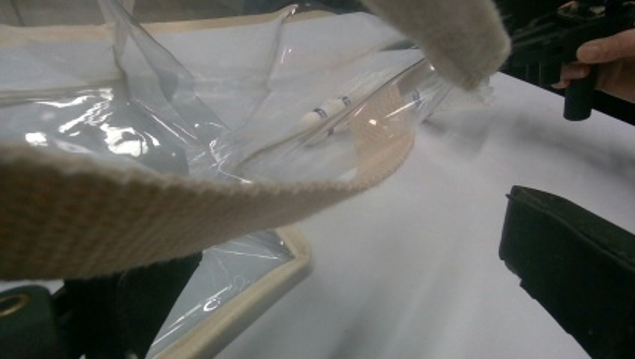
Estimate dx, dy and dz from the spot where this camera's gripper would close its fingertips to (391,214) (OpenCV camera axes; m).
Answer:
(0.042, 0.017, 0.114)

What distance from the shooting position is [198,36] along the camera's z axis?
399 mm

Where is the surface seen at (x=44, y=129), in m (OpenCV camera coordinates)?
(-0.189, -0.035, 0.223)

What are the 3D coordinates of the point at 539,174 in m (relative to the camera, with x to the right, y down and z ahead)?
(0.214, -0.005, 0.311)

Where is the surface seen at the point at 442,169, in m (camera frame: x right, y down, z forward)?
(0.108, -0.008, 0.282)

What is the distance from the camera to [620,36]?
0.278 m

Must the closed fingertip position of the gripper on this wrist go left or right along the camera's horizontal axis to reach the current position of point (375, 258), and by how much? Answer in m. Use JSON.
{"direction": "right", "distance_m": 0.025}

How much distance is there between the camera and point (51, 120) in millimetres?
231

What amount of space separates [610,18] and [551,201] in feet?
1.034

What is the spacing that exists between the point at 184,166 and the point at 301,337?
138 mm

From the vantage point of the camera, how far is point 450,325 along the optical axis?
17.2 centimetres

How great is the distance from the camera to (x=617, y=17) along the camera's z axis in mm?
277

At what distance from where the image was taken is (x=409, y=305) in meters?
0.176

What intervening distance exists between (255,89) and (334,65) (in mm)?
136

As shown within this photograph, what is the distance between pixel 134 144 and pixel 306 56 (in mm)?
261

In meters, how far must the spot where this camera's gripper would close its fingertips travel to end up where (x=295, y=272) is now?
0.075

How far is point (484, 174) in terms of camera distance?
0.290 m

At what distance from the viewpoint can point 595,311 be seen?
64mm

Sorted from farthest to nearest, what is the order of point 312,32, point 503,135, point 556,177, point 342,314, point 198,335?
point 312,32, point 503,135, point 556,177, point 342,314, point 198,335

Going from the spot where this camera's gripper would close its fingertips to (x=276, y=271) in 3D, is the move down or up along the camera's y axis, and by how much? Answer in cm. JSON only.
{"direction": "down", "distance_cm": 4.0}

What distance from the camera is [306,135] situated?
0.278m

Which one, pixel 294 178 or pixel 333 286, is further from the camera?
pixel 294 178

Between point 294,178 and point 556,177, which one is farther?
point 556,177

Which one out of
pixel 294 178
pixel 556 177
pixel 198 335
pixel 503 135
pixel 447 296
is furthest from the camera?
pixel 503 135

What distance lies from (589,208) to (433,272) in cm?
19.3

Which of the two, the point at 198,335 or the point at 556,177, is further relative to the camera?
the point at 556,177

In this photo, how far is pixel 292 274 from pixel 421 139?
20.3cm
